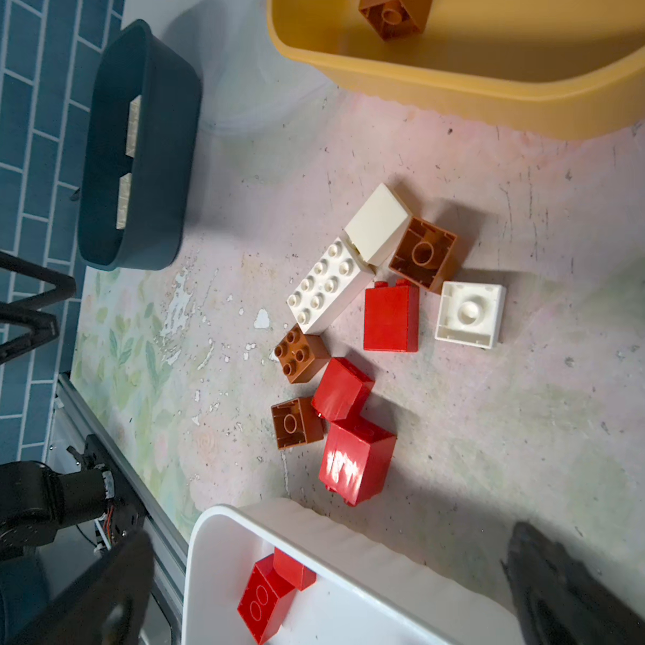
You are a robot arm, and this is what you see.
What left-right shift would put the TCP in line with the small white square brick, in meters? Format: JSON Positive means right.
=> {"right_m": 0.084}
Compute the x-y correction (end-effector frame, no approach) needed to point the gripper at the teal tub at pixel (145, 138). Give it in meters. Format: JSON Positive means right and up.
=> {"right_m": -0.178, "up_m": 0.087}
What's the forward offset of the small white square brick from the fingertips along the tool axis, in meters? Format: JSON
=> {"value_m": 0.126}
State the up/down offset of the small white square brick from the gripper's pointing line in the tool frame. Give it in meters. Format: JSON Positive means up.
=> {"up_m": 0.005}
Give the along-axis distance from the fingertip plane to the teal tub. Give it in meters. Format: JSON
=> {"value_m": 0.344}
